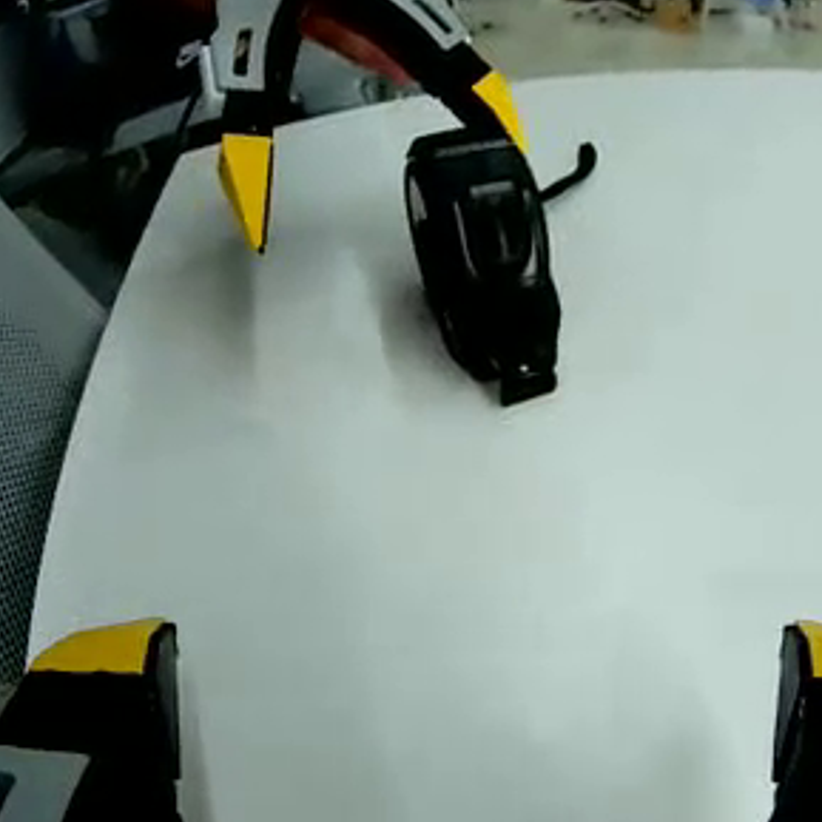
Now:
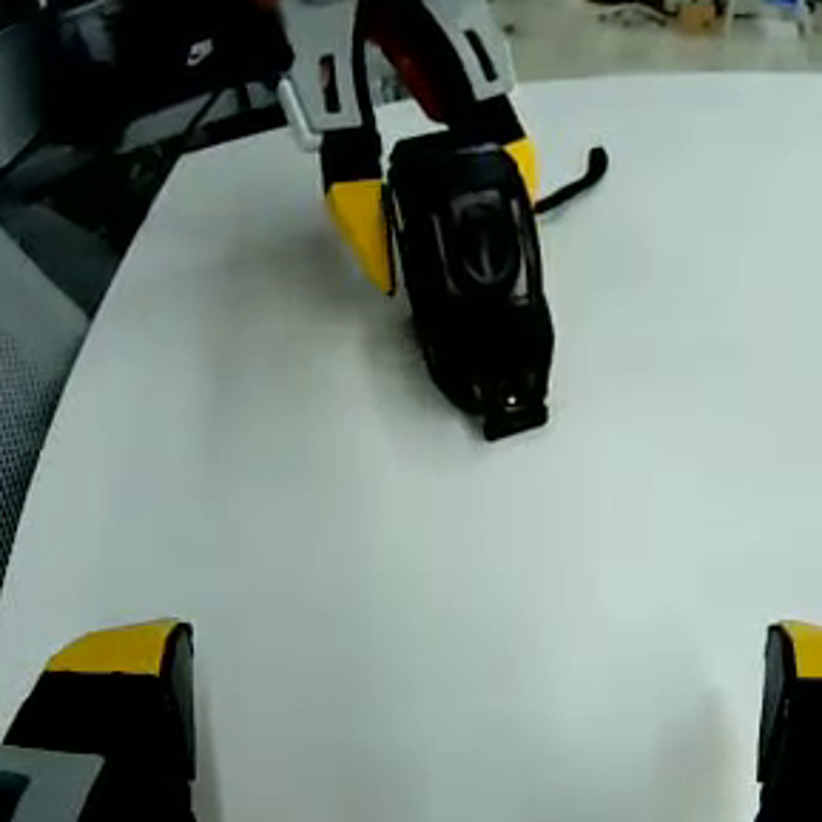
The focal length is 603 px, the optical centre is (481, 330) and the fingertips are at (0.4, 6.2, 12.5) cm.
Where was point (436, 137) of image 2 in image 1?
[452, 134]
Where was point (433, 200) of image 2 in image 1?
[453, 190]
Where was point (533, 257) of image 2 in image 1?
[542, 242]
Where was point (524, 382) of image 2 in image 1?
[535, 354]
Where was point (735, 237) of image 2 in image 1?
[719, 225]
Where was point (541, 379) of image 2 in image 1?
[550, 351]
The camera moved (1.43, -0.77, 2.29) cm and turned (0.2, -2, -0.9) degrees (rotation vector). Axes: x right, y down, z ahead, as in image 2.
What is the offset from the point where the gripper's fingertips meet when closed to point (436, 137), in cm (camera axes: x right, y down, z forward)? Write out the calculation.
Same point in image 1: (452, 134)
Lens distortion: small
With the camera's turn undone = (452, 134) rotated by (-0.2, 2, 0.9) degrees = (476, 136)
Shift in x = 476 − 436 = 40 px
Pixels from centre = 476 − 481 = -5 px
Depth = (focal length × move right − pixels from centre × move ahead) ÷ shift = (603 × 1.43 − (-5) × 2.29) ÷ 40 = (862.29 − (-11.45)) ÷ 40 = 873.74 ÷ 40 = 21.8 cm
Right of the camera ≈ -1.7 cm
Down from the camera ≈ -7.2 cm
From the fingertips = (right, down, depth) − fingertips = (-1.7, -7.2, 21.8) − (0.4, 6.2, 12.5) = (-2.1, -13.4, 9.3) cm
Between the fingers? no
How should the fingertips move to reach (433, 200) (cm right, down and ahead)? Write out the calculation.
Same point in image 1: (453, 190)
Lens distortion: small
With the camera's turn undone = (453, 190) rotated by (-0.2, 2, 0.9) degrees = (476, 192)
Shift in x = 476 − 433 = 43 px
Pixels from centre = 476 − 481 = -5 px
Depth = (focal length × move right − pixels from centre × move ahead) ÷ shift = (603 × 1.43 − (-5) × 2.29) ÷ 43 = (862.29 − (-11.45)) ÷ 43 = 873.74 ÷ 43 = 20.3 cm
Right of the camera = (x − centre x) × depth ÷ focal length = (433 − 481) × 20.3 ÷ 603 = -1.6 cm
Down from the camera = (y − centre y) × depth ÷ focal length = (200 − 330) × 20.3 ÷ 603 = -4.4 cm
From the fingertips = (right, down, depth) − fingertips = (-1.6, -4.4, 20.3) − (0.4, 6.2, 12.5) = (-2.0, -10.6, 7.8) cm
Between the fingers? no
